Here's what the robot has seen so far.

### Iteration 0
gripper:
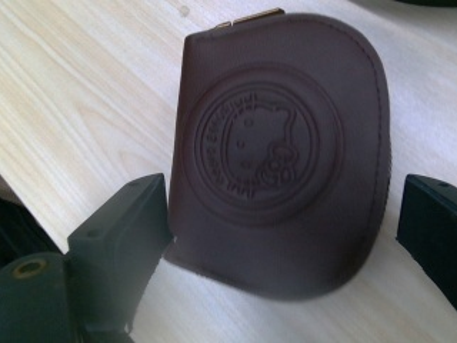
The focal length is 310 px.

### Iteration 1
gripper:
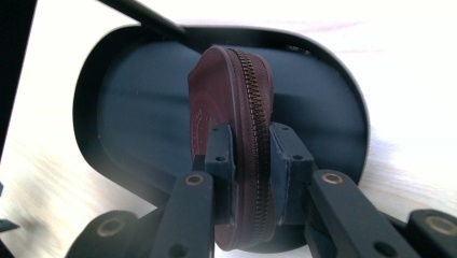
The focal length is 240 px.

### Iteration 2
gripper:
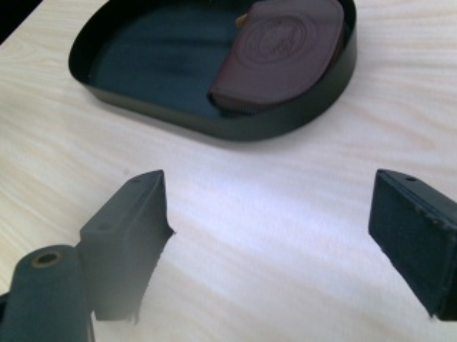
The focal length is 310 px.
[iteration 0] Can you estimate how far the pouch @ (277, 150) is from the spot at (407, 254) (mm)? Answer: 68 mm
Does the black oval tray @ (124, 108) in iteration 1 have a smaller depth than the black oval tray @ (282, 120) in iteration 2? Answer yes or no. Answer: No
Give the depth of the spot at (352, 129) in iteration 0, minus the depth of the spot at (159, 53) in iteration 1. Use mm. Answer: -142 mm
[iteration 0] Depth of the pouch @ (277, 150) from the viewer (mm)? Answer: 113 mm
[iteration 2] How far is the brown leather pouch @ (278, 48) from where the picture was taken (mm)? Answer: 219 mm
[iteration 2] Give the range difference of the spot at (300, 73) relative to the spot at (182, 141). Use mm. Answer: -51 mm
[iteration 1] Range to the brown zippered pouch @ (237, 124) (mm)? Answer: 95 mm
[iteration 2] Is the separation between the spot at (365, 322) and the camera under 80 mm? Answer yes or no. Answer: No
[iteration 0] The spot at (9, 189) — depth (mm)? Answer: 307 mm
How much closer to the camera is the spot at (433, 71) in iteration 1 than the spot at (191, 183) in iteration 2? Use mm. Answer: 93 mm
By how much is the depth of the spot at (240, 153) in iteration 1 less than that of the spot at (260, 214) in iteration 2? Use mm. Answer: 103 mm
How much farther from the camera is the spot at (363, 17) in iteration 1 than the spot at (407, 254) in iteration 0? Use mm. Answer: 38 mm
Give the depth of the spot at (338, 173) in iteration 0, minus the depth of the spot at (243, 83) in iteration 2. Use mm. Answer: -114 mm
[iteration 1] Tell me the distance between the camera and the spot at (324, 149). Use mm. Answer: 161 mm
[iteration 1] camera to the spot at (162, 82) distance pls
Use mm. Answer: 240 mm
